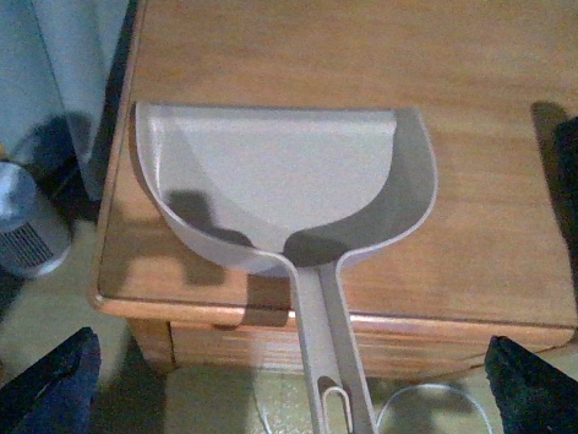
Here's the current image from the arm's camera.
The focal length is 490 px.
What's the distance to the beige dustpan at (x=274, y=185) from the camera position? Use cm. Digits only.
39.7

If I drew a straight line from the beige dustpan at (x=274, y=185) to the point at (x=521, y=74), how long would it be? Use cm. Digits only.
29.0

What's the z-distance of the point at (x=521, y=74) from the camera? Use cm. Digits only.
51.0

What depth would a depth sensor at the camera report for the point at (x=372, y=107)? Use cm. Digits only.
45.5

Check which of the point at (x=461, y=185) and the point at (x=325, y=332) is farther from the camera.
point at (x=461, y=185)

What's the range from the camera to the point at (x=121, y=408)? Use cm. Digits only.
73.0

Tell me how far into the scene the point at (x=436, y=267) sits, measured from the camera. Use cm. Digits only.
39.5

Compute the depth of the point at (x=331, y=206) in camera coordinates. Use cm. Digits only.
39.9

